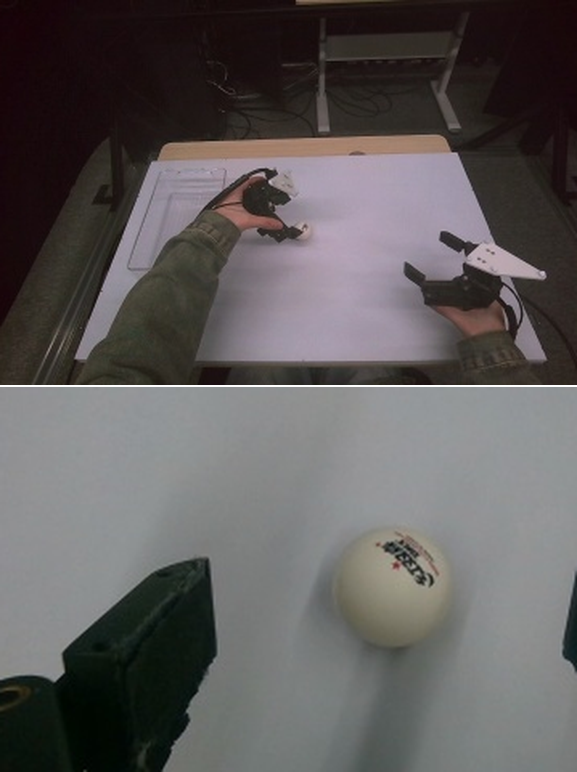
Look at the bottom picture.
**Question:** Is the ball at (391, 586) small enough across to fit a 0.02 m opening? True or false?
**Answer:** False

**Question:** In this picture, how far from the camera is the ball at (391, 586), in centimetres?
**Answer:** Looking through the camera, the ball at (391, 586) is about 14.1 cm away.

